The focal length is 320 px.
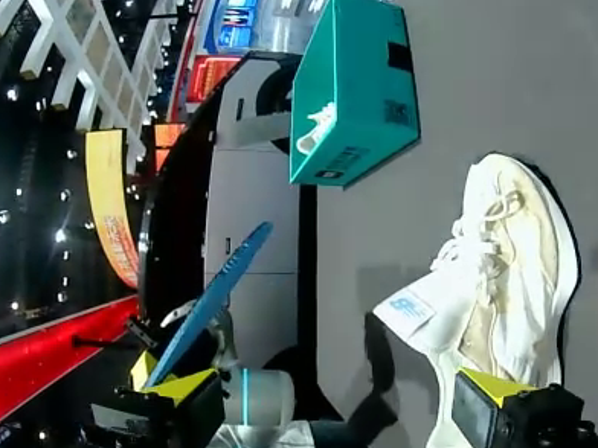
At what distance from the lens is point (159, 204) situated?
2.559 m

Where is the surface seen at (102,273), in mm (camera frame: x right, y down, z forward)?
(-3867, 843, 5456)

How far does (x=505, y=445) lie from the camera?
57mm

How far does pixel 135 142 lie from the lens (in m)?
6.148

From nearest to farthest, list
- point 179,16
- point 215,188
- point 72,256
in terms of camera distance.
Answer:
1. point 215,188
2. point 72,256
3. point 179,16

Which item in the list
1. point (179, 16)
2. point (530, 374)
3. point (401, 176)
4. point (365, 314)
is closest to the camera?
point (530, 374)

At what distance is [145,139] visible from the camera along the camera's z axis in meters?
6.081

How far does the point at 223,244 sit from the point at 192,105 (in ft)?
15.418

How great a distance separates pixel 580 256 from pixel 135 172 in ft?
22.012

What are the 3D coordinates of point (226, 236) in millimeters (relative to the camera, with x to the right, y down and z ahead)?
(-607, 99, 2665)

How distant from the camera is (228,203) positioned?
8.855ft

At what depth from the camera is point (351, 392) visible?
27.80 inches

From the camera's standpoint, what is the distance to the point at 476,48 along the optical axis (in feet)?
1.074

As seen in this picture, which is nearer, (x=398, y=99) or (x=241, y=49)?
(x=398, y=99)

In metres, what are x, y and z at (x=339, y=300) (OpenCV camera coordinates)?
(0.105, 0.202, 0.829)

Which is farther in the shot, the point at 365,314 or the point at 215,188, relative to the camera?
the point at 215,188

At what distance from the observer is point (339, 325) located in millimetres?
822

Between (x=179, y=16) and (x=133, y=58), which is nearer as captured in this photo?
(x=133, y=58)

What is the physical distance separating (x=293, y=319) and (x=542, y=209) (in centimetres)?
263.4

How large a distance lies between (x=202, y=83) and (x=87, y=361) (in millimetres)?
6038

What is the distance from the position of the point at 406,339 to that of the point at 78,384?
7.126 meters

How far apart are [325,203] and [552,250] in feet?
2.642

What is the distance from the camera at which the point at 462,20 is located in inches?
13.65
